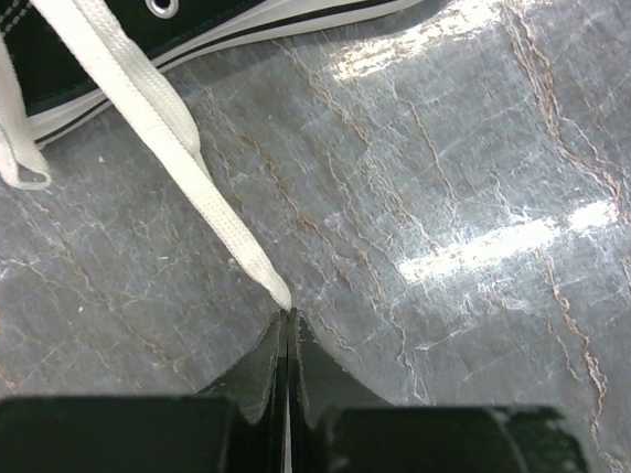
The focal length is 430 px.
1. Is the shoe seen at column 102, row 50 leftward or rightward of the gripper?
Going by the photo, left.
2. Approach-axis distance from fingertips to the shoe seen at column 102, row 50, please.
I'd say 4.2 centimeters.
